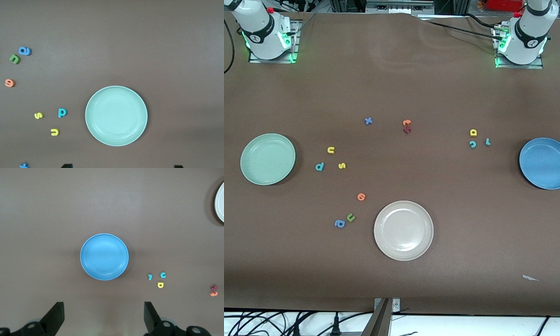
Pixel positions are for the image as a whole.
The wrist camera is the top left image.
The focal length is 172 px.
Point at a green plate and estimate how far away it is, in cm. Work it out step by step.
Pixel: (116, 116)
Edges: (84, 116), (147, 116)
Size in the image = 147 − 84 = 63 px
Real size ≈ 20.0 cm
Distance = focal length × real size / size in the image = 172 × 20.0 / 63 = 54.6 cm
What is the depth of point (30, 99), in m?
0.566
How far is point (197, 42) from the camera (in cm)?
52.4
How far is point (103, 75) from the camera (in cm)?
54.7
